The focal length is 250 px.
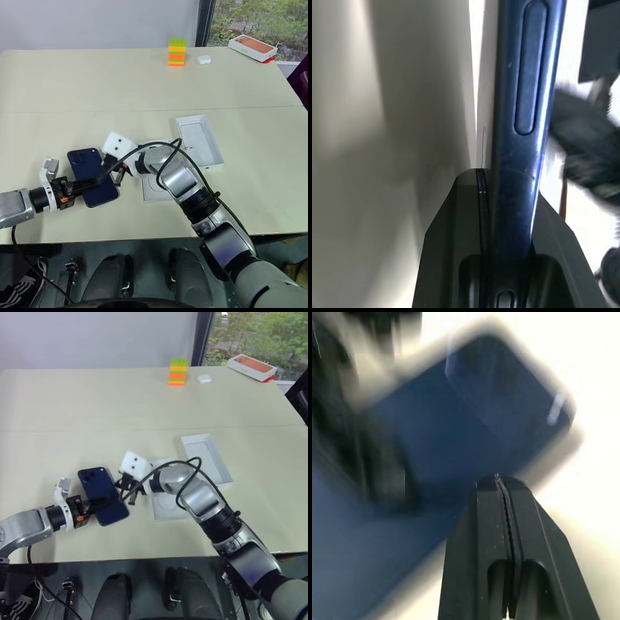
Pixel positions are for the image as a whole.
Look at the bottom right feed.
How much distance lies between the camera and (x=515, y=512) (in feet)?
0.218

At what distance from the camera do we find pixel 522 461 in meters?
0.122

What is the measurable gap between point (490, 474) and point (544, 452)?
0.033m

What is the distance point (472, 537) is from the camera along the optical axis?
62mm

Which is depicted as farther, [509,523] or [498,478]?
[498,478]

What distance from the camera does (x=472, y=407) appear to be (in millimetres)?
128

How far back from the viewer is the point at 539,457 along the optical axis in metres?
0.126

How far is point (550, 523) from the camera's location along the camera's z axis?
67 millimetres

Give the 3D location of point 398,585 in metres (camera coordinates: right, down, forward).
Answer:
(-0.025, 0.044, 0.094)

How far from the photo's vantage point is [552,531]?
6.5 centimetres

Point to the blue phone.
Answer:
(418, 440)

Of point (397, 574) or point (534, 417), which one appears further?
point (534, 417)

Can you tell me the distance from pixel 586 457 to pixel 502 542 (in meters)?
0.092

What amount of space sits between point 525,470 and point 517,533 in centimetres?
6.3

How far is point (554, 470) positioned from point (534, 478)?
0.013 meters

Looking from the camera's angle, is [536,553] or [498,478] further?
[498,478]

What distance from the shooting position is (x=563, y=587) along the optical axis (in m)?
0.053

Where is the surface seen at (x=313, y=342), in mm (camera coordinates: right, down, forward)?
(-56, -45, 94)
